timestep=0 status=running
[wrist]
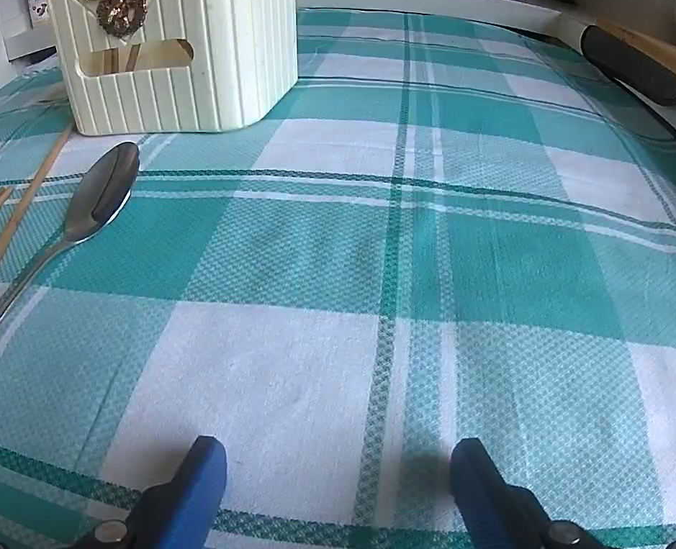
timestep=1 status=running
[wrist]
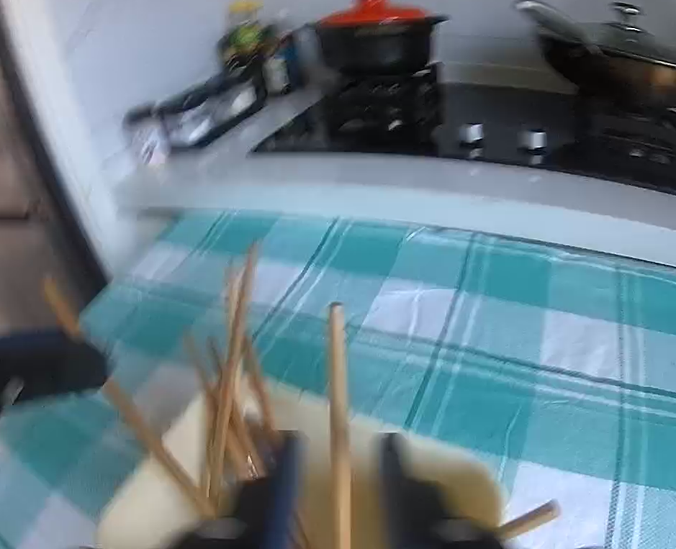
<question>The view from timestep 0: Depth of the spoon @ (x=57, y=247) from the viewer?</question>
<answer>19.0 cm</answer>
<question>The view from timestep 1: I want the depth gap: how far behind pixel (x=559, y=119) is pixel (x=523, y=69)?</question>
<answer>18.6 cm</answer>
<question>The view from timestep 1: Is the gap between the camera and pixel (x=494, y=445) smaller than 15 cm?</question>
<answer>no</answer>
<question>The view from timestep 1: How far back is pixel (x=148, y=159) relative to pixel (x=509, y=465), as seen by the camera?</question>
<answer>43.4 cm</answer>
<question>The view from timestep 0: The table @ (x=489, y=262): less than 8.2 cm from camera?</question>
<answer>no</answer>
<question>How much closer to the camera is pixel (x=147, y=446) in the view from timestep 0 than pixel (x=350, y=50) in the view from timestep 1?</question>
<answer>55.4 cm</answer>
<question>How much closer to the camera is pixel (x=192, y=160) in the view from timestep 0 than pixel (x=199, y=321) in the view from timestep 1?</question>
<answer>21.8 cm</answer>
